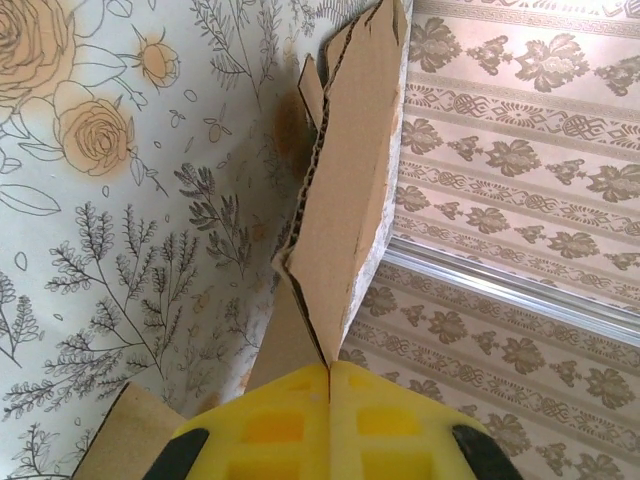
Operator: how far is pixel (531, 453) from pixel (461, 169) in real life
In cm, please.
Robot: It comes to 44.7cm.
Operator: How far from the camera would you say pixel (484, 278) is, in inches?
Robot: It's about 29.3in away.
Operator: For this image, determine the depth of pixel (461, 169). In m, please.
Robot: Close to 0.599m.
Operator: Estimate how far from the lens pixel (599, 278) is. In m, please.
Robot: The depth is 0.646m.
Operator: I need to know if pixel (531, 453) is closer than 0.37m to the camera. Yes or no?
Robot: No
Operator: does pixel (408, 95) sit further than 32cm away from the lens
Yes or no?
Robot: Yes
